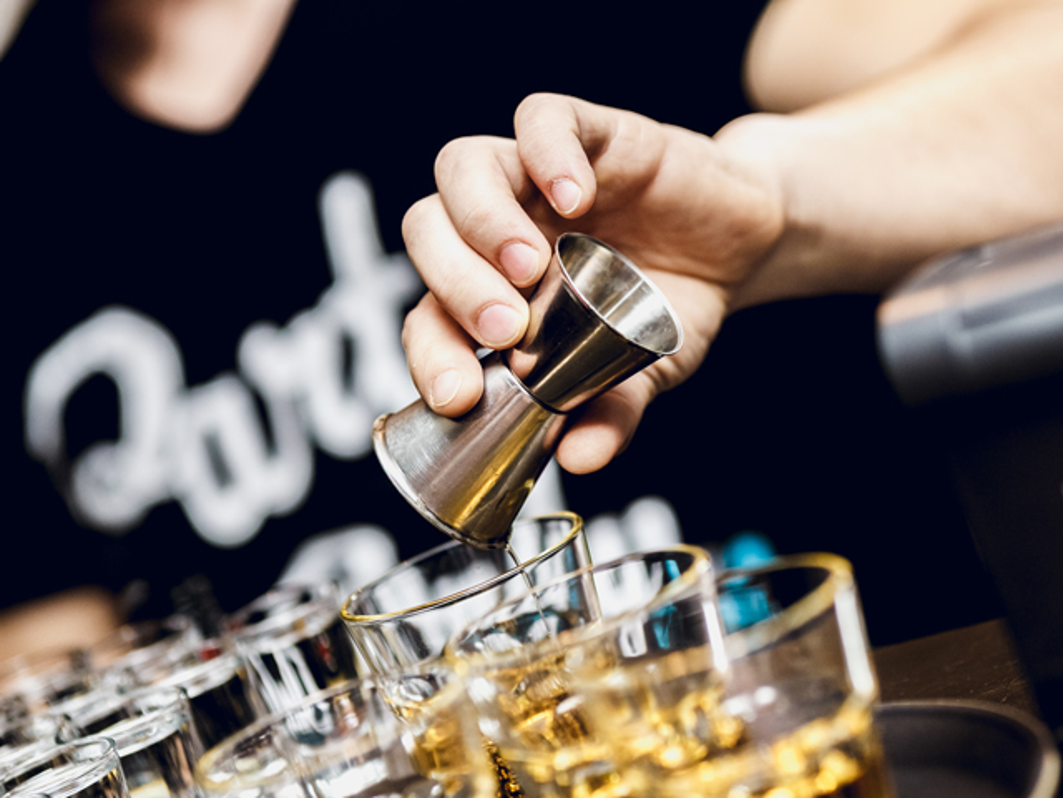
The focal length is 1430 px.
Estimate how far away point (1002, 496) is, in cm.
25.1
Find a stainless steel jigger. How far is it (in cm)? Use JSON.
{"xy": [529, 393], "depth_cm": 35.5}
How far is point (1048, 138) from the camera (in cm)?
51.5
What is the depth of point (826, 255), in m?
0.516
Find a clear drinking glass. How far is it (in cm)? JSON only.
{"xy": [455, 591], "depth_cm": 33.7}
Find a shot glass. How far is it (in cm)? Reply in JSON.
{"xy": [293, 644], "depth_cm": 37.0}
